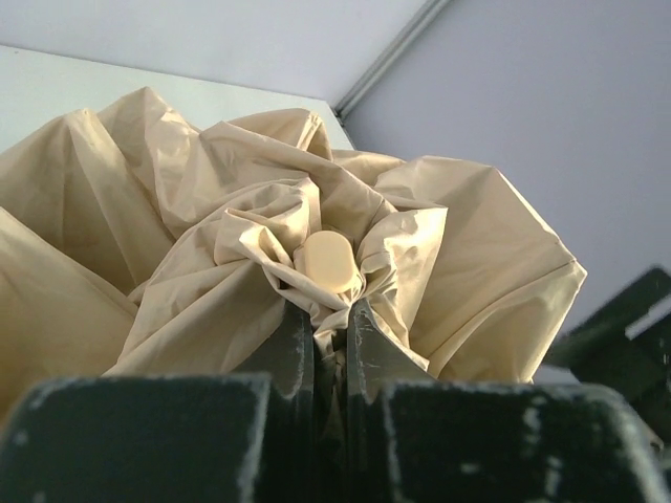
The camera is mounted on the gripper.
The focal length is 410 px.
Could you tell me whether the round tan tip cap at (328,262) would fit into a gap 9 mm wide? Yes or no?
No.

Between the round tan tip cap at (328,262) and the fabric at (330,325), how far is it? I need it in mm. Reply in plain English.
20 mm or so.

